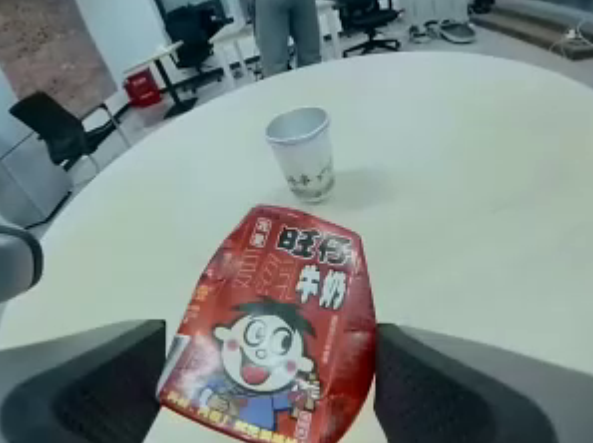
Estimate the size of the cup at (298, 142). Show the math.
True span ≈ 10.3 cm
Edges: (295, 111), (304, 200)
Span in the image = √((304 − 295)² + (200 − 111)²) = 89 px
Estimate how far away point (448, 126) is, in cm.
38.4
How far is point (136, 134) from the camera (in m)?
3.464
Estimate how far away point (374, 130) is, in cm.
43.3
